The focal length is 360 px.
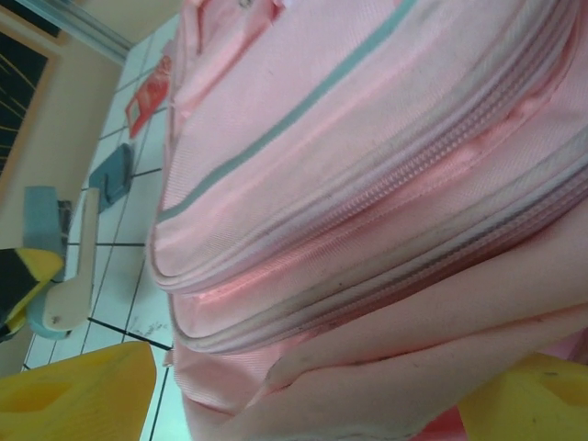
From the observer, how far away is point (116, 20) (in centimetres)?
68.6

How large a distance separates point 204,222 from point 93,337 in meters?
0.353

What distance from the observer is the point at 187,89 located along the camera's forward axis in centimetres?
27.3

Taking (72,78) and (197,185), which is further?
(72,78)

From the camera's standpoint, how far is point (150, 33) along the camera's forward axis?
69.5 centimetres

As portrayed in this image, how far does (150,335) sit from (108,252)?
18.2cm

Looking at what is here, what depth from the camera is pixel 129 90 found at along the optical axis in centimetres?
64.5

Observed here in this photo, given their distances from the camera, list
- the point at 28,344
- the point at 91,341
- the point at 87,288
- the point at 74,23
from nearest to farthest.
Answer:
1. the point at 87,288
2. the point at 91,341
3. the point at 28,344
4. the point at 74,23

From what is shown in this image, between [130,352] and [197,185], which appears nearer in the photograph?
[130,352]

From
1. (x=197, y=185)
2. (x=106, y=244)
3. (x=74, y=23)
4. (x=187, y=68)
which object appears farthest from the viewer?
(x=74, y=23)

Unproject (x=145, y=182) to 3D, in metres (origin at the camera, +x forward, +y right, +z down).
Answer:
(0.481, -0.197, -0.056)

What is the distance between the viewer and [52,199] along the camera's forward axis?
1.138 feet

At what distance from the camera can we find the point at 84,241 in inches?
13.61

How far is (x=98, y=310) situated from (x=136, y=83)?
39.7cm

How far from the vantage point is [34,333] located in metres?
0.593

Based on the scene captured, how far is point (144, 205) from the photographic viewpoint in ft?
1.513

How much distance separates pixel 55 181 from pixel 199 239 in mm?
609

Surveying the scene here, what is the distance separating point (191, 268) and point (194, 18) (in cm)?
25.4

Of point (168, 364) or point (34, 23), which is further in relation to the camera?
point (34, 23)

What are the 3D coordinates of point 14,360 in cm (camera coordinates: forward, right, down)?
(58.4, -45.4, 22.1)

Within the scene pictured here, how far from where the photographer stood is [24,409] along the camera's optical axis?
0.063 m

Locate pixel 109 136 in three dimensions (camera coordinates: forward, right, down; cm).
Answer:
(63.6, -32.5, -15.5)

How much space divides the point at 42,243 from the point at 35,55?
0.511 meters
